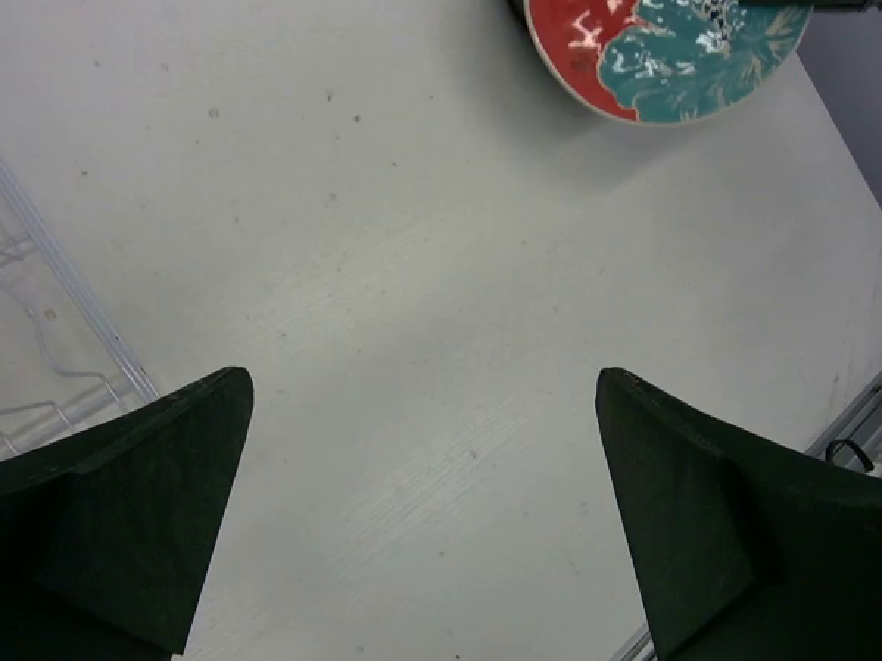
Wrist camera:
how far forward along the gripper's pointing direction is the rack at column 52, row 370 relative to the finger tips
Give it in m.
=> It's 0.121m.
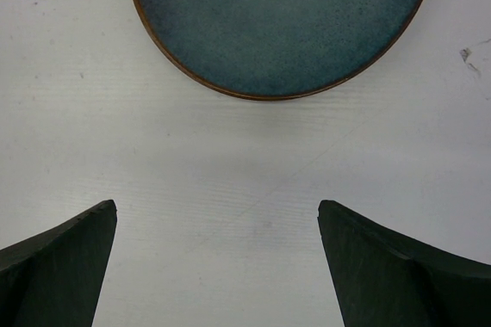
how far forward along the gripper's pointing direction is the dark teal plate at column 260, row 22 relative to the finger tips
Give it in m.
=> It's 0.168m.
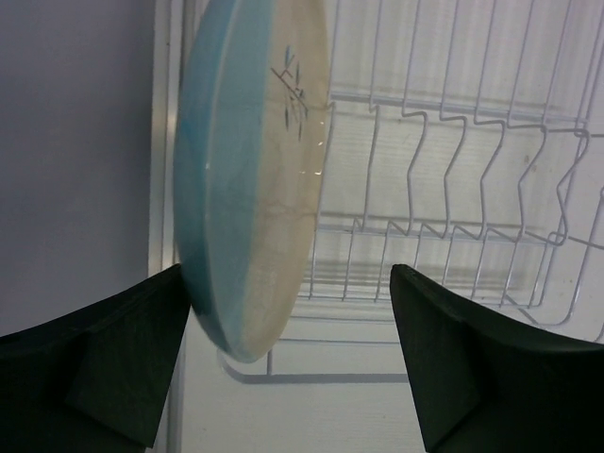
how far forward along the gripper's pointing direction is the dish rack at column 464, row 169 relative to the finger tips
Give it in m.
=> It's 0.170m.
